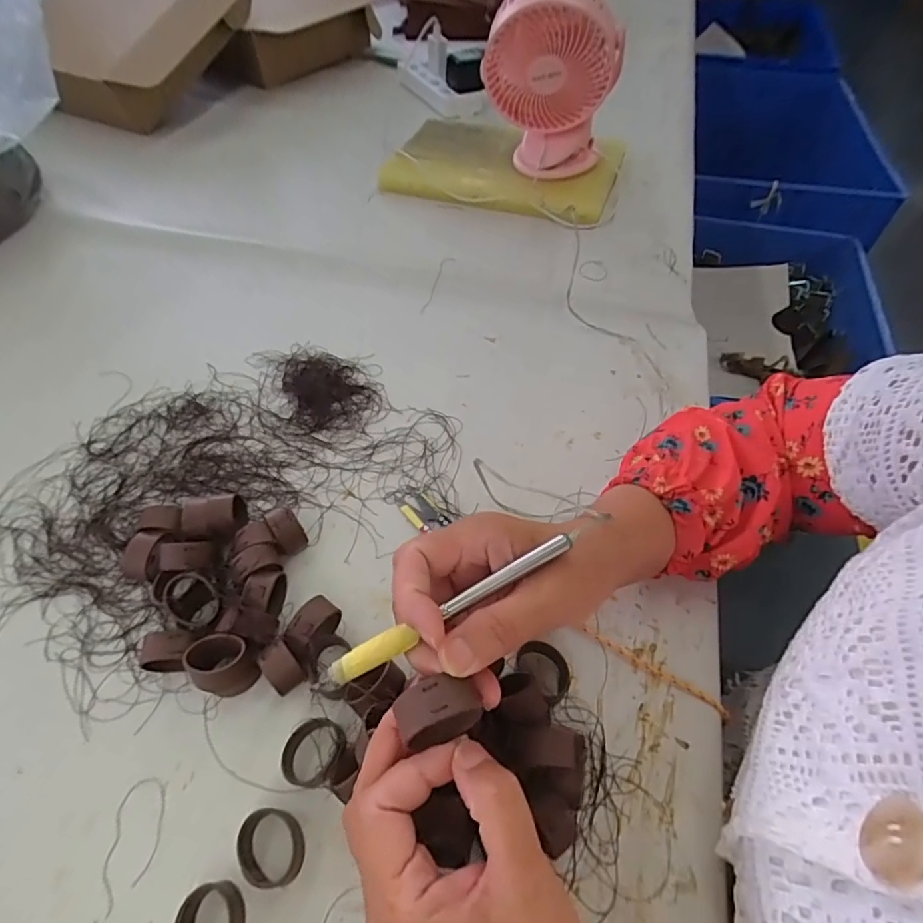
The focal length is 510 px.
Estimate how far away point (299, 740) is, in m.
0.29
